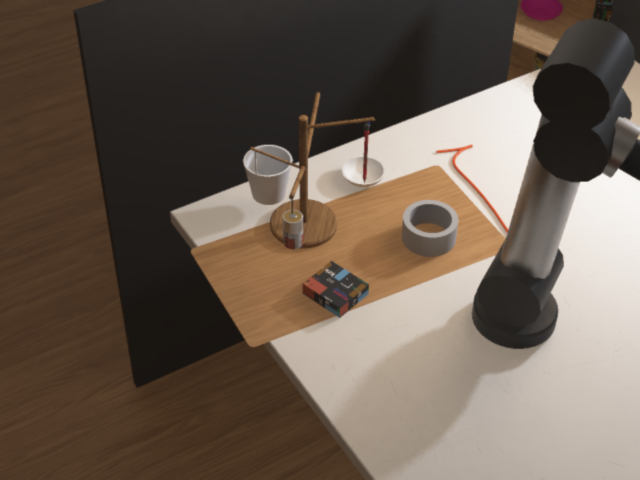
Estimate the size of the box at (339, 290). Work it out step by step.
Physical size ≈ 9.0 cm
Edges: (314, 274), (356, 302)
Size in pixels = √((356 − 314)² + (302 − 274)²) = 50 px
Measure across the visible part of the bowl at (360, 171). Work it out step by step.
Physical size ≈ 8.0 cm
Edges: (342, 171), (384, 171)
Size in pixels = 384 − 342 = 42 px
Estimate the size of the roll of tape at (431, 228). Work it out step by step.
Physical size ≈ 9.5 cm
Edges: (402, 228), (456, 228)
Size in pixels = 456 − 402 = 54 px
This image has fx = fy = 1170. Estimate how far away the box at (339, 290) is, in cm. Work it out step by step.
Distance = focal length × physical size ÷ size in pixels = 1170 × 9.0 ÷ 50 = 210.6 cm
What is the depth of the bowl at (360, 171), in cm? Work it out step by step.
Distance = focal length × physical size ÷ size in pixels = 1170 × 8.0 ÷ 42 = 222.9 cm
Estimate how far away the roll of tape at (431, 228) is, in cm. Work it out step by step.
Distance = focal length × physical size ÷ size in pixels = 1170 × 9.5 ÷ 54 = 205.8 cm
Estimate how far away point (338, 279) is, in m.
1.99
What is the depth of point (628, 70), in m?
1.59
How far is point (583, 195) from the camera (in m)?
2.19
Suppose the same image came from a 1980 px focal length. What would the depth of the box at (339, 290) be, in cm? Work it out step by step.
Distance = focal length × physical size ÷ size in pixels = 1980 × 9.0 ÷ 50 = 356.4 cm
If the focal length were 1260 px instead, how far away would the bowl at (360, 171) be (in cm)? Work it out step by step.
Distance = focal length × physical size ÷ size in pixels = 1260 × 8.0 ÷ 42 = 240.0 cm
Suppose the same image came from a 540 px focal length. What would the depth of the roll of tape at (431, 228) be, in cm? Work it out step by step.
Distance = focal length × physical size ÷ size in pixels = 540 × 9.5 ÷ 54 = 95.0 cm
